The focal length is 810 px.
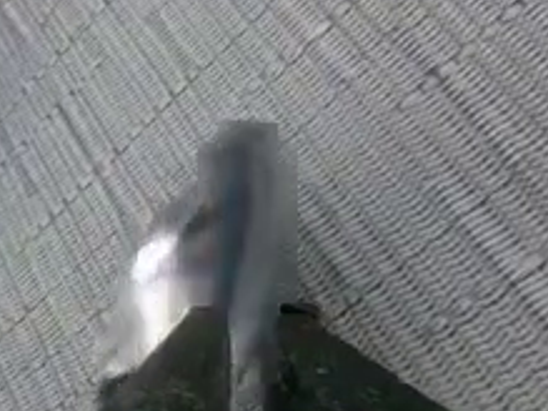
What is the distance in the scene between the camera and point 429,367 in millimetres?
126

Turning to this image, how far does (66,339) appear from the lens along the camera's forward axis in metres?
0.16

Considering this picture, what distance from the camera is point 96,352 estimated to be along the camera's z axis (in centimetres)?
15.3

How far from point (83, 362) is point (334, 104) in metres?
0.07

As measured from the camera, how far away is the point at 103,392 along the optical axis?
150 mm

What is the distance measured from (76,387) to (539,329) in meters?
0.08

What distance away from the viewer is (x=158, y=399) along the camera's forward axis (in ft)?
0.24

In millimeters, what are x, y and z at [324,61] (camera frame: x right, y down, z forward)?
(8, -25, 145)

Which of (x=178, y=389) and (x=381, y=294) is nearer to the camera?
(x=178, y=389)

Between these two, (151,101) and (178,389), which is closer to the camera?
(178,389)

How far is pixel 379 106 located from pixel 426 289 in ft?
0.10

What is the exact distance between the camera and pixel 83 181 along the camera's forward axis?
0.535 feet

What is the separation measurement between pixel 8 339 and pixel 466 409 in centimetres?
9.3

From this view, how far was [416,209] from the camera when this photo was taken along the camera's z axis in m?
0.13

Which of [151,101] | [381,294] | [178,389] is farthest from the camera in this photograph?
[151,101]

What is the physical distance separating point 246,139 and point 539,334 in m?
0.06

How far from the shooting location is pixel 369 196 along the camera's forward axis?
136 millimetres

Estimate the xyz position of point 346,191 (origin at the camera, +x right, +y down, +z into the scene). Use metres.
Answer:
(0.011, -0.002, 0.138)

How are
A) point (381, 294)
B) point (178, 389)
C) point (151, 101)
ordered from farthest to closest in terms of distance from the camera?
point (151, 101) → point (381, 294) → point (178, 389)

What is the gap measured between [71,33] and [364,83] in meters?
0.07

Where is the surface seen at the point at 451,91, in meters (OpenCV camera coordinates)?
(0.028, -0.018, 0.134)

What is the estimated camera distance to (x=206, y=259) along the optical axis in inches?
5.14

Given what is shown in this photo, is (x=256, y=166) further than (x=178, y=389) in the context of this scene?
Yes
